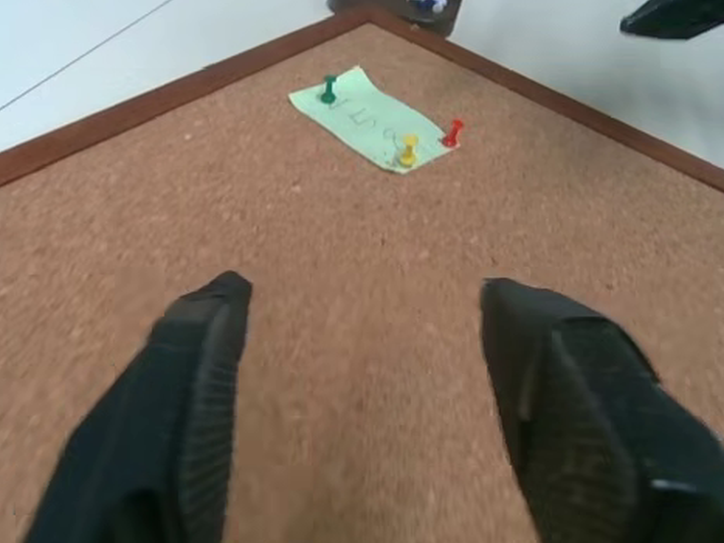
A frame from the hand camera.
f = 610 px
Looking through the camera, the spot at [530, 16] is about 449 millimeters away.
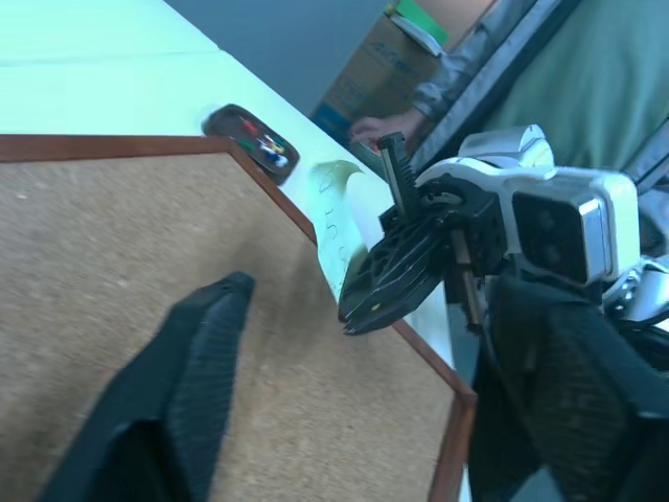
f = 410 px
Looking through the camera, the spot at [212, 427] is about 73 millimeters away.
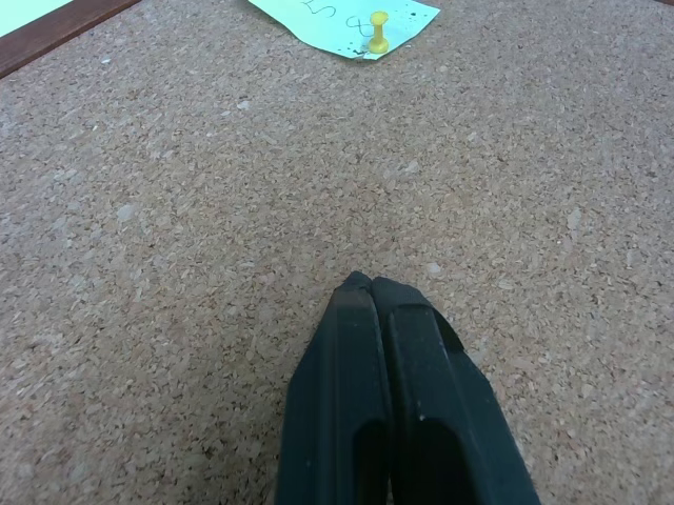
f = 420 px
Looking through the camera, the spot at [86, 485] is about 83 millimeters away.
